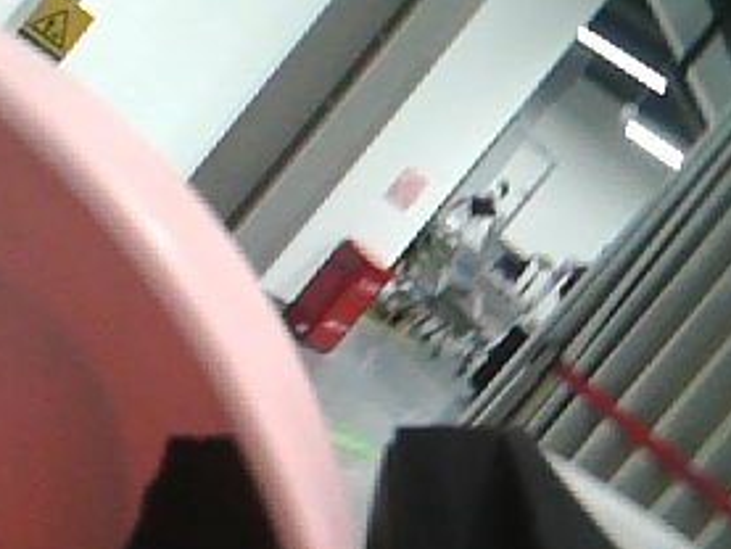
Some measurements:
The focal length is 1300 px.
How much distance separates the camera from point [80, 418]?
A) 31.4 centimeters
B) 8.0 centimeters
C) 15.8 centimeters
C
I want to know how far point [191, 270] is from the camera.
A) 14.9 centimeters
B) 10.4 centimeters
B
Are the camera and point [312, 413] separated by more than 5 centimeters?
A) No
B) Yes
B
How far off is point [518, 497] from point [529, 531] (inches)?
0.2 inches
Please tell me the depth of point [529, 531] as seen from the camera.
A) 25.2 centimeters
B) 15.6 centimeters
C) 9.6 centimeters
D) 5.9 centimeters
C
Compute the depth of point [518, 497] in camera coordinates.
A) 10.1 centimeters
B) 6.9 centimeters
A
